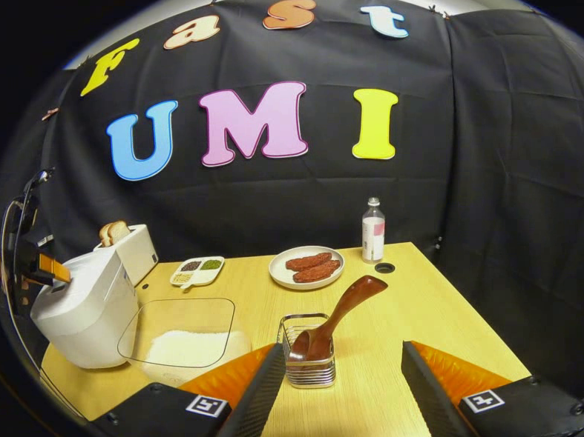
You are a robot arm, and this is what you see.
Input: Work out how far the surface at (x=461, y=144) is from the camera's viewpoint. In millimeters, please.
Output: 722 mm.
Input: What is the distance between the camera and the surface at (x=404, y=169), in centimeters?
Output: 80 cm.
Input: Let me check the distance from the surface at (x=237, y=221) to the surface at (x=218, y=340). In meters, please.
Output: 0.51 m.
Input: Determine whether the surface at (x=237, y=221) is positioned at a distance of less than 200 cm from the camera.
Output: Yes.
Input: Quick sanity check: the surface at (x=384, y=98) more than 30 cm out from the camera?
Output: Yes.
